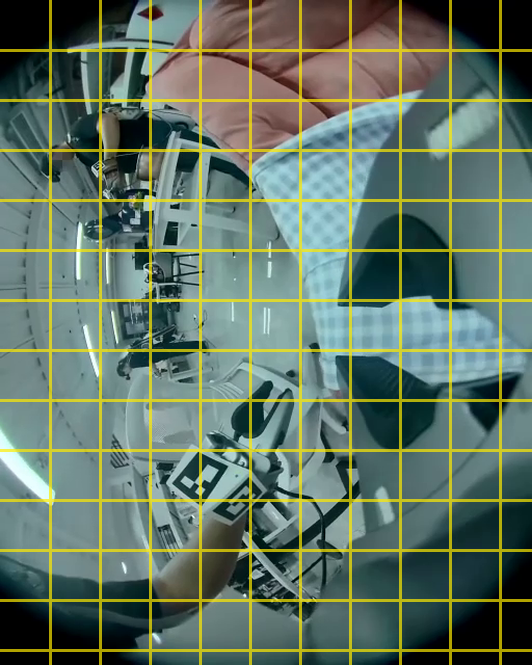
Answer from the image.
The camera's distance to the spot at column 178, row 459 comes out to 0.226 meters.
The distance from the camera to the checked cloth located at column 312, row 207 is 0.170 meters.
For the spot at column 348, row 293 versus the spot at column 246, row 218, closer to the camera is the spot at column 348, row 293.
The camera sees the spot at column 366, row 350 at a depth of 0.156 meters.
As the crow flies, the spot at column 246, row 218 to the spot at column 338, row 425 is 1.773 meters.
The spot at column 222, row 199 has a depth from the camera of 1.644 meters.
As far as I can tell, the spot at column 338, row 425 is 0.729 meters from the camera.
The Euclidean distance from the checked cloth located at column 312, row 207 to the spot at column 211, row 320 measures 2.366 meters.
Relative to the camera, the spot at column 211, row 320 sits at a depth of 2.384 meters.
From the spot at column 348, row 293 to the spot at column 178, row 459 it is 0.369 meters.
